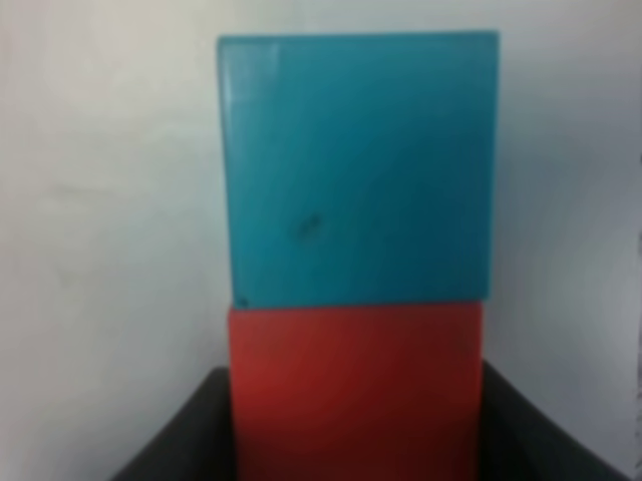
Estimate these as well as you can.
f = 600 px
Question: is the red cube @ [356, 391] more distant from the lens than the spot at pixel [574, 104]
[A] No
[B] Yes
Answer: A

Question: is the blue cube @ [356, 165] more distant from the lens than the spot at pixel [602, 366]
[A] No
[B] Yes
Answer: A

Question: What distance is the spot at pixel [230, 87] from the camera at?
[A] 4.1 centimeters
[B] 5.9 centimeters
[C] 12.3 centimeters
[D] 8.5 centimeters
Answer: D

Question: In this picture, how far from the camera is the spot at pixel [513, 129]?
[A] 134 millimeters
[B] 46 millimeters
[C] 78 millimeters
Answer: A

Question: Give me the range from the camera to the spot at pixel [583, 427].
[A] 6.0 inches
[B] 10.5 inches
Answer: A

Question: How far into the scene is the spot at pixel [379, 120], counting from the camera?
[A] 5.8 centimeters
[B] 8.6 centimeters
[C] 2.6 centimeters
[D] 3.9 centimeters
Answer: B

